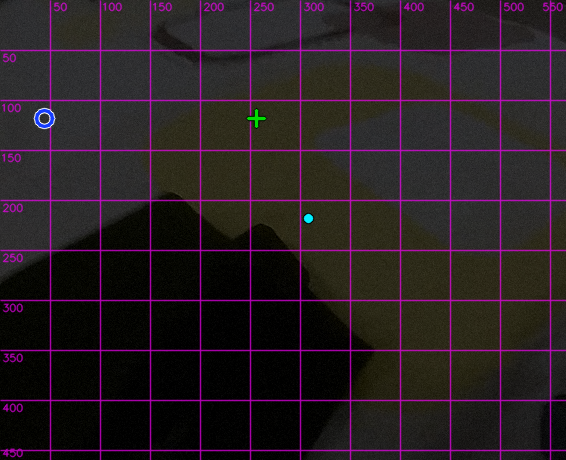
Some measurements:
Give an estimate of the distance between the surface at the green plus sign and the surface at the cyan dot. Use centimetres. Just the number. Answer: 11.2
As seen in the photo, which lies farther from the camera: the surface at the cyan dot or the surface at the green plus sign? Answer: surface at the green plus sign
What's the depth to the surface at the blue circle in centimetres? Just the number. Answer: 36.8
